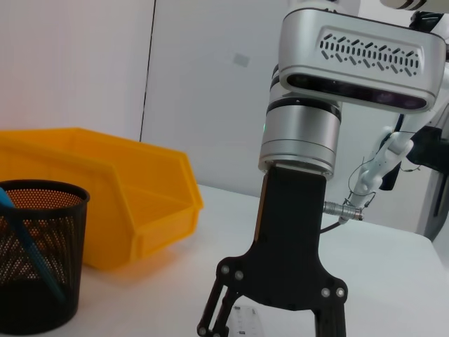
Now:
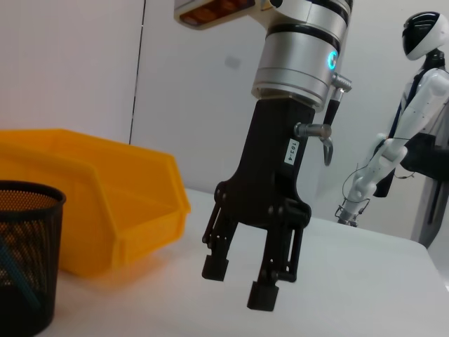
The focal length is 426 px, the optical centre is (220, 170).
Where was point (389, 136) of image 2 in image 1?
[395, 129]
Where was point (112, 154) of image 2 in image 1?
[127, 152]
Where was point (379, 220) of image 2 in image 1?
[385, 213]
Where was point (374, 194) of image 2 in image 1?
[380, 188]
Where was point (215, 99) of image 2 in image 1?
[223, 96]
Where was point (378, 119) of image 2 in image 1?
[384, 112]
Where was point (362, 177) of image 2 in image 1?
[368, 170]
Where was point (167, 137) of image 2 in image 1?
[177, 133]
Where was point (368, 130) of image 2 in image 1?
[374, 123]
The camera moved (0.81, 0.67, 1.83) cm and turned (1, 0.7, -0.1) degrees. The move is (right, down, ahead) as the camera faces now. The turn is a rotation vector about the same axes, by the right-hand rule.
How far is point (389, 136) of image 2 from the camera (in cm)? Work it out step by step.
Match in image 1: (395, 129)
Lens distortion: small
Without the rotation = (395, 129) rotated by (-1, -0.7, 0.1) degrees = (389, 137)
Disparity in y = 137 - 136 = 1 px, too small to triangulate
Estimated depth ≈ 209.6 cm
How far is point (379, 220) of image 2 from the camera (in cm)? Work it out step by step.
Match in image 1: (385, 213)
Lens distortion: small
Without the rotation = (385, 213) rotated by (-1, -0.7, 0.1) degrees = (379, 221)
Disparity in y = 221 - 220 = 1 px, too small to triangulate
Estimated depth ≈ 231.4 cm
